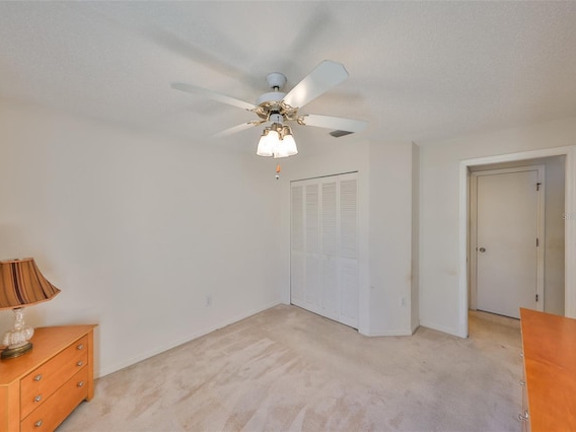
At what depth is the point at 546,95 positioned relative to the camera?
1.86 m

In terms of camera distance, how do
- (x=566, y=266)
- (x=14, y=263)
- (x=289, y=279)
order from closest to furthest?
(x=14, y=263) < (x=566, y=266) < (x=289, y=279)

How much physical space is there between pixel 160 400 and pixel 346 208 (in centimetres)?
267

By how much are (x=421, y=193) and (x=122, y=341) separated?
145 inches

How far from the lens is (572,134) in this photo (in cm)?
230

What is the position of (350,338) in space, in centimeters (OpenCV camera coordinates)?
(70, 141, 282)

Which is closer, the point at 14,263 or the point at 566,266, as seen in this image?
the point at 14,263

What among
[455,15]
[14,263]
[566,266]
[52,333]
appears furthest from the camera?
[566,266]

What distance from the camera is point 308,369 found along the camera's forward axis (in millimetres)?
2219

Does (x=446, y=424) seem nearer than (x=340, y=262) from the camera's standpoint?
Yes

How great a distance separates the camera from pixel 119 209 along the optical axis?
217cm

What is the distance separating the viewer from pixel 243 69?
1.39 metres

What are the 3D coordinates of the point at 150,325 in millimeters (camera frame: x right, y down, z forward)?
(-1421, 1118, 2367)

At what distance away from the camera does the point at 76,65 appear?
131cm

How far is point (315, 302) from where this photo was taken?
3507 mm

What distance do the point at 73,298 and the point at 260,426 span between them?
1.81m

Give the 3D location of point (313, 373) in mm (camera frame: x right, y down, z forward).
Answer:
(218, 1414, 2165)

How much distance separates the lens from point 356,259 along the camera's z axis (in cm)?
308

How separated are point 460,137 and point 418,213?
0.95 metres

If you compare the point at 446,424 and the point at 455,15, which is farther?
the point at 446,424

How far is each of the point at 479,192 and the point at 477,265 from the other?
1066 millimetres

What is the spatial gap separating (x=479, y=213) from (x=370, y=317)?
2291 mm

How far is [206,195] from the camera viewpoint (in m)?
2.86
